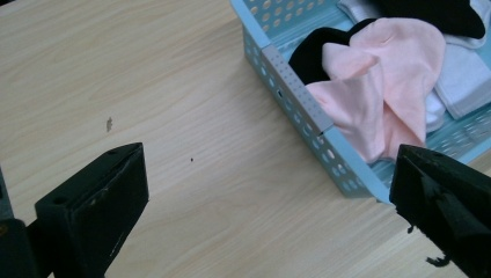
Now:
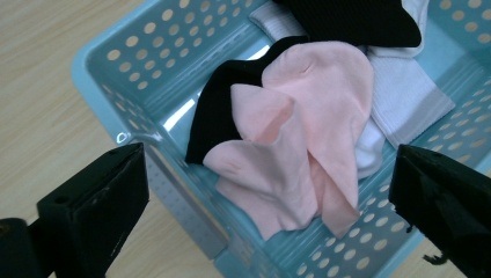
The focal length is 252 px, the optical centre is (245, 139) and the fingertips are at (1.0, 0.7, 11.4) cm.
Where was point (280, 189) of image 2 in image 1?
[360, 120]
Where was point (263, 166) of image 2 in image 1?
[347, 100]
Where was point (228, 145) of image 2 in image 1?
[318, 85]
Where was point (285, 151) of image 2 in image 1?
[370, 86]
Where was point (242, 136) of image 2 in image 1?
[332, 77]
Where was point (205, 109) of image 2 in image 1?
[296, 63]
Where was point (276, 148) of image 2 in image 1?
[365, 80]
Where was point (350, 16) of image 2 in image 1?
[426, 7]
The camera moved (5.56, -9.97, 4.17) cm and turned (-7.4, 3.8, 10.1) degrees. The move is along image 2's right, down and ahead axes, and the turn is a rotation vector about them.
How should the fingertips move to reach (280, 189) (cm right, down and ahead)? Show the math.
Match in image 1: (360, 120)
Lens distortion: small
Without the rotation = (360, 120) rotated by (7.4, -3.8, -10.1) degrees = (335, 69)
Parallax in y = 69 - 189 = -120 px
Pixels from centre = 69 - 139 = -70 px
Depth = (focal length · move down - pixels from centre · move ahead) / parallax = (252 · (-9.97) - (-70) · 4.17) / (-120) = (-2512.44 - (-291.9)) / (-120) = -2220.54 / (-120) = 18.5 cm
Right of the camera = (x - centre x) · depth / focal length = (280 - 245) · 18.5 / 252 = 2.6 cm
Down from the camera = (y - centre y) · depth / focal length = (189 - 139) · 18.5 / 252 = 3.7 cm
Offset = (right, down, depth) - fingertips = (2.6, 3.7, 18.5) - (1.0, 0.7, 11.4) = (1.6, 3.0, 7.1) cm
Between the fingers? no
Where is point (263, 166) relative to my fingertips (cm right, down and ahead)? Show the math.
Match in image 1: (347, 100)
Lens distortion: small
Without the rotation = (347, 100) rotated by (7.4, -3.8, -10.1) degrees = (320, 51)
Parallax in y = 51 - 166 = -115 px
Pixels from centre = 51 - 139 = -88 px
Depth = (focal length · move down - pixels from centre · move ahead) / parallax = (252 · (-9.97) - (-88) · 4.17) / (-115) = (-2512.44 - (-366.96)) / (-115) = -2145.48 / (-115) = 18.7 cm
Right of the camera = (x - centre x) · depth / focal length = (263 - 245) · 18.7 / 252 = 1.3 cm
Down from the camera = (y - centre y) · depth / focal length = (166 - 139) · 18.7 / 252 = 2.0 cm
Offset = (right, down, depth) - fingertips = (1.3, 2.0, 18.7) - (1.0, 0.7, 11.4) = (0.3, 1.3, 7.3) cm
Between the fingers? no
